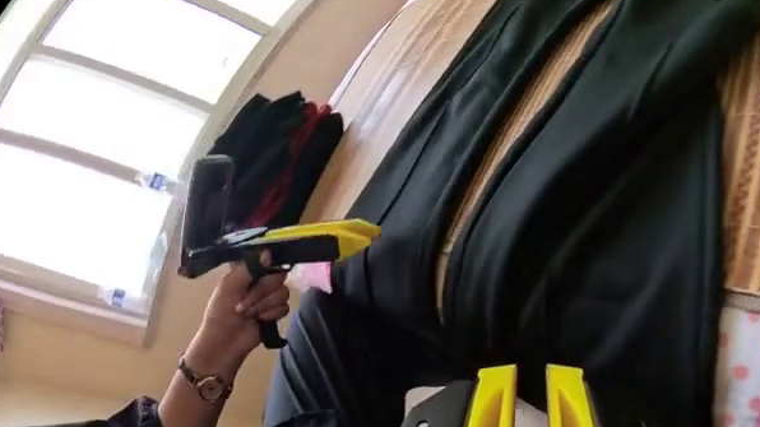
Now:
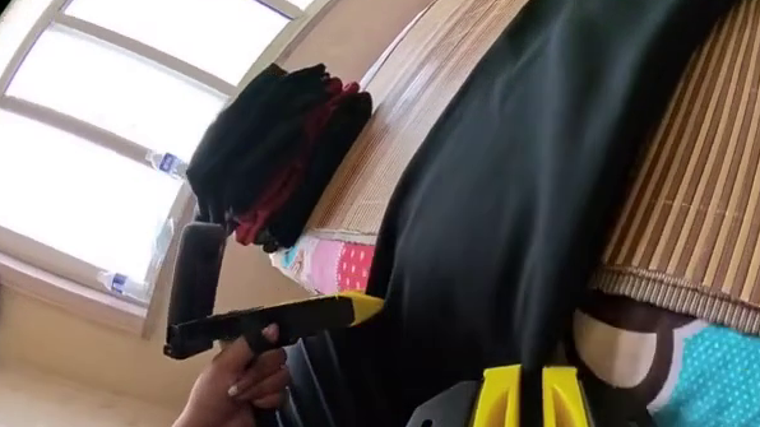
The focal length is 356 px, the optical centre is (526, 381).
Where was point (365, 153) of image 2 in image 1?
[342, 166]
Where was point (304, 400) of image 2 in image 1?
[306, 367]
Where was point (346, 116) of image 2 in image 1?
[322, 135]
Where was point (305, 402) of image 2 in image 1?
[307, 368]
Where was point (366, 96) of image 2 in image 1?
[337, 116]
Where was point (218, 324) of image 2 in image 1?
moved
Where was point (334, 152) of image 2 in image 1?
[315, 167]
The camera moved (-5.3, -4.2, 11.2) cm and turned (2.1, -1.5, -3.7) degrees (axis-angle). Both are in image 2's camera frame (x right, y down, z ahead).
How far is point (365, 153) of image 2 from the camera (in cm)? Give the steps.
Same point in image 1: (342, 166)
Lens distortion: too large to triangulate
Depth by eye ≈ 44.9 cm
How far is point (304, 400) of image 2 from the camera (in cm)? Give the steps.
Same point in image 1: (306, 367)
Lens distortion: too large to triangulate
Depth by eye ≈ 34.6 cm
